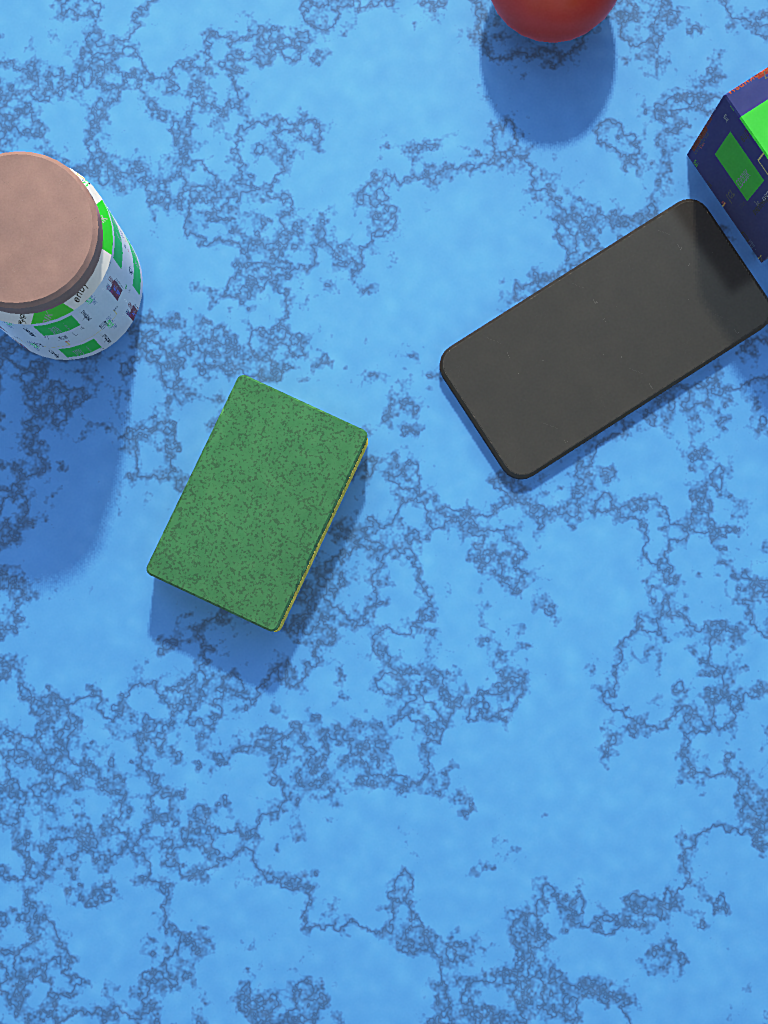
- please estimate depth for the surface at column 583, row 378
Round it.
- 0.72 m.
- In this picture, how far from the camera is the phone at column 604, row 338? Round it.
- 0.72 m.
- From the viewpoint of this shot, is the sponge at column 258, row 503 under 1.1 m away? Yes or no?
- Yes.
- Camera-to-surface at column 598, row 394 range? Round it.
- 0.72 m.
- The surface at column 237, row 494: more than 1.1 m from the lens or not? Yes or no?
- No.
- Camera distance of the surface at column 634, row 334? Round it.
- 0.72 m.
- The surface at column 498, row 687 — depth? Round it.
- 0.72 m.
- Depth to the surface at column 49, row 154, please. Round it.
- 0.74 m.
